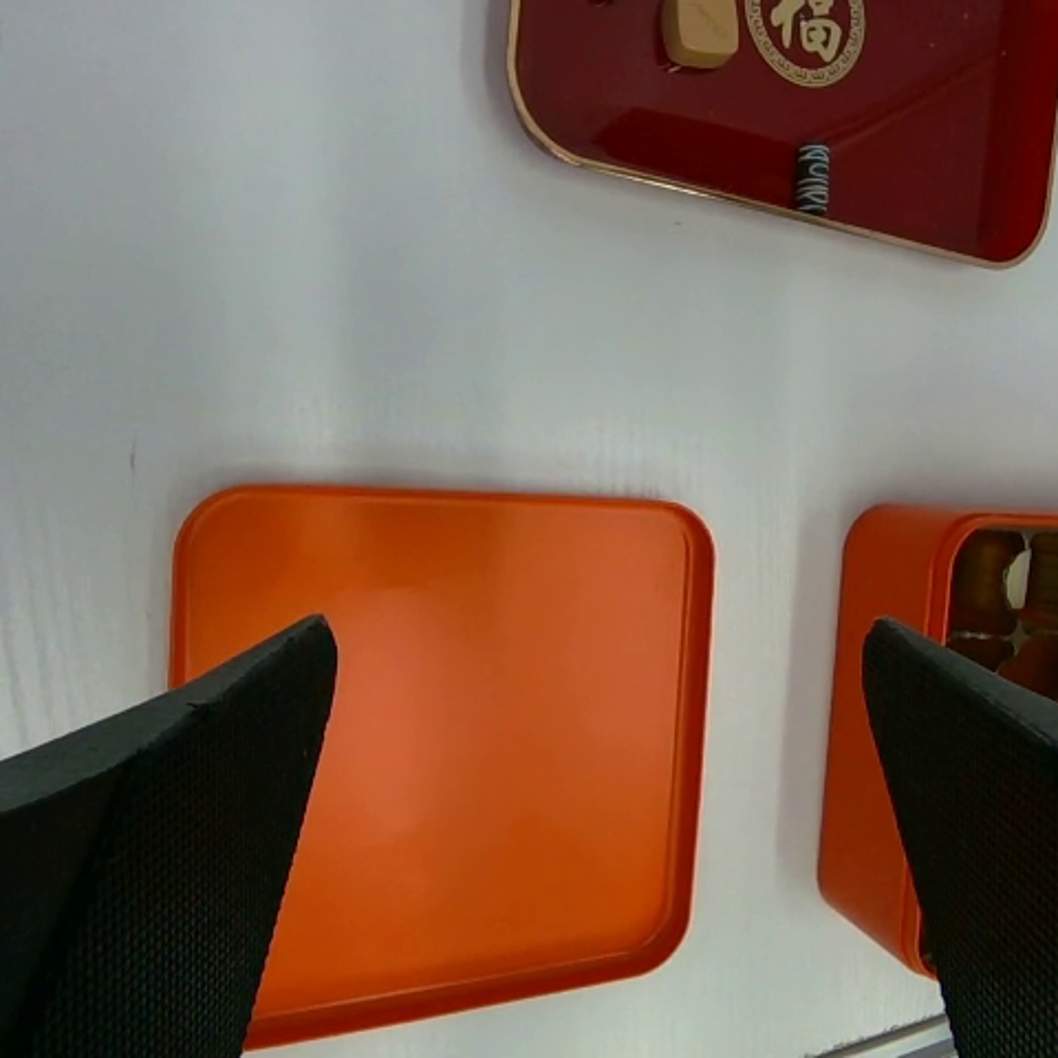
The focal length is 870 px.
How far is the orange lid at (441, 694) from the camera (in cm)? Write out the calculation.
Actual size ≈ 18.7 cm
Edge pixels: (441, 494), (441, 1010)
Size in pixels = 1010 − 494 = 516 px
Distance = focal length × actual size ÷ size in pixels = 870 × 18.7 ÷ 516 = 31.5 cm
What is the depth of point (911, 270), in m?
0.366
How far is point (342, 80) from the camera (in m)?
0.274
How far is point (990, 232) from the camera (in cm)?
37.4
